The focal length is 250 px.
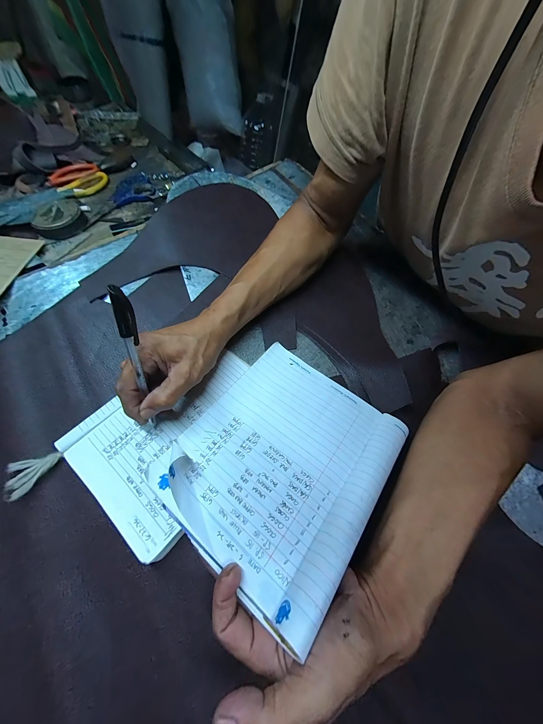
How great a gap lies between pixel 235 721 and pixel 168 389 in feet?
0.681

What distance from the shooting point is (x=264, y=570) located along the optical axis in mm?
182

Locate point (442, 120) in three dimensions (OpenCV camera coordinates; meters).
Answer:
(0.119, -0.169, 0.171)

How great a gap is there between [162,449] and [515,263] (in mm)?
362

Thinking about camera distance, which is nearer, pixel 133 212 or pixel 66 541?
pixel 66 541

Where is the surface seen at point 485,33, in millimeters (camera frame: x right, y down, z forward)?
(118, -182, 136)

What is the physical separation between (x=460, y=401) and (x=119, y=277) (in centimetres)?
46.7

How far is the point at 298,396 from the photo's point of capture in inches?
11.32

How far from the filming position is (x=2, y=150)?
512mm

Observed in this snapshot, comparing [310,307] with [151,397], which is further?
[310,307]

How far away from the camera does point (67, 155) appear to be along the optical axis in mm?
523

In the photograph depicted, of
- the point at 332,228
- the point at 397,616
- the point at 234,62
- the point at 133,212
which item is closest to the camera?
the point at 397,616

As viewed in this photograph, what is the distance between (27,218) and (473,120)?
584 mm

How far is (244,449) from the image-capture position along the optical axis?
242 millimetres

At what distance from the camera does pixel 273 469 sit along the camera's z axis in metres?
0.231

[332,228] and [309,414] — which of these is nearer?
[309,414]

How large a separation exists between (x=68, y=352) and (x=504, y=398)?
485 millimetres

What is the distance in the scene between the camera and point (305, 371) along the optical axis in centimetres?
31.1

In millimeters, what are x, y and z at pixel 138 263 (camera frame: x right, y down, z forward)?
(-200, -147, 369)

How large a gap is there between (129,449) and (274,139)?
1866 mm

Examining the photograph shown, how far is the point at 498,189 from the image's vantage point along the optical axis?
15.6cm

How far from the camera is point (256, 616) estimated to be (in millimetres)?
173

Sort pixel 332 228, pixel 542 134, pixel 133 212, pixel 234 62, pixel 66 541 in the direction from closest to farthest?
pixel 542 134 < pixel 66 541 < pixel 332 228 < pixel 133 212 < pixel 234 62
